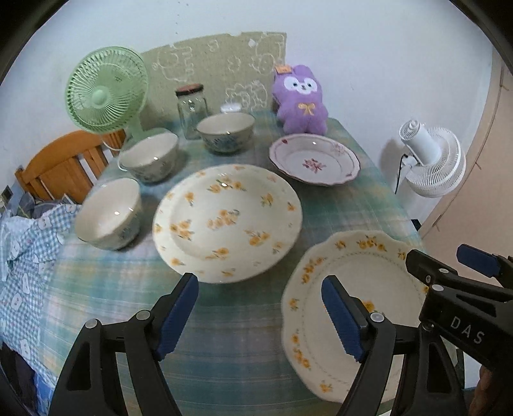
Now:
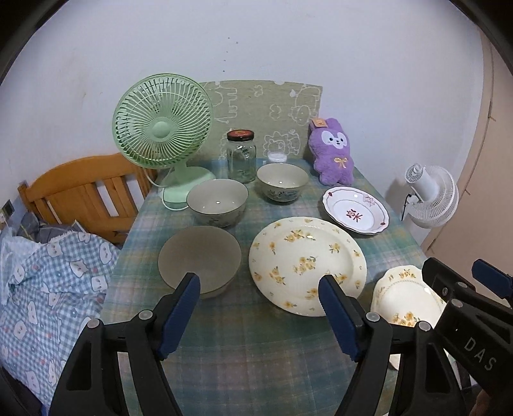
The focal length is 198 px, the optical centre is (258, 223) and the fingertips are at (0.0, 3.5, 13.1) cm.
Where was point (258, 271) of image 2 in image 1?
[160, 223]
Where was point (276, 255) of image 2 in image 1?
[193, 207]
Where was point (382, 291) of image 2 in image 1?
[321, 263]
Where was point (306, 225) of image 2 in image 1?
[237, 173]
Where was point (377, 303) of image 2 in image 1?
[307, 280]
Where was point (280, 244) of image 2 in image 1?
[201, 195]
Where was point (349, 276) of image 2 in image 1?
[273, 236]
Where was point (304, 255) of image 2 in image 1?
[226, 208]
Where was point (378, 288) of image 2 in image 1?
[312, 257]
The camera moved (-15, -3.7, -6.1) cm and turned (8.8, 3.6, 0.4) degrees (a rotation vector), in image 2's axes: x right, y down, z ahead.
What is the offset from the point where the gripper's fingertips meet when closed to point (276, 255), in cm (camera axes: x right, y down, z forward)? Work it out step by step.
Match in image 1: (193, 207)
Lens distortion: small
Corrected for the turn = (193, 207) rotated by (-8.8, -3.6, -0.4) degrees = (179, 238)
Parallax in x = 179 - 276 = -97 px
Pixels from centre = 179 - 258 = -79 px
Depth = (focal length * move right - pixels from centre * move ahead) / parallax = (198 * (-15) - (-79) * (-6.1)) / (-97) = (-2970 - 481.9) / (-97) = -3451.9 / (-97) = 35.6 cm
Right of the camera ≈ 3.2 cm
Down from the camera ≈ 5.9 cm
From the fingertips = (right, down, depth) - fingertips = (3.2, 5.9, 35.6) - (0.0, 3.5, 13.1) = (3.2, 2.4, 22.5) cm
Between the fingers? no
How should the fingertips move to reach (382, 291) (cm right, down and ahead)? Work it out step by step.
Match in image 1: (321, 263)
Lens distortion: too large to triangulate
Depth by eye ≈ 27.4 cm
Right of the camera ≈ 21.0 cm
Down from the camera ≈ 11.6 cm
From the fingertips = (right, down, depth) - fingertips = (21.0, 11.6, 27.4) - (0.0, 3.5, 13.1) = (21.0, 8.1, 14.3) cm
Between the fingers? no
